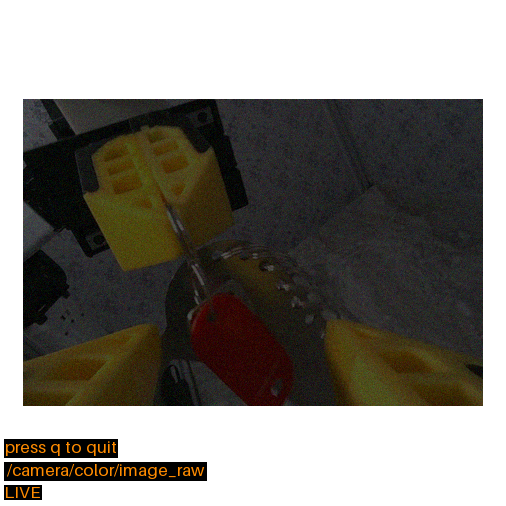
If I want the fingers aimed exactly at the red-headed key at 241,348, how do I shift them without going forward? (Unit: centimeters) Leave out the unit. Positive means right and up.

[0.0, -0.3]

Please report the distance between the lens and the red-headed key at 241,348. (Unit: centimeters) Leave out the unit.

9.3

